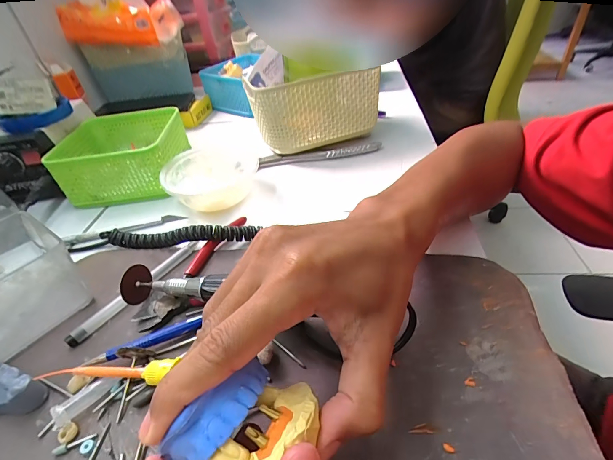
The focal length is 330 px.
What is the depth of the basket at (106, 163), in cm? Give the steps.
Edge pixels: (43, 166), (190, 146)
Physical span ≈ 18.9 cm
Span in pixels = √((190 − 43)² + (166 − 146)²) = 148 px
Distance from the camera = focal length × physical span ÷ span in pixels = 330 × 18.9 ÷ 148 = 42.1 cm
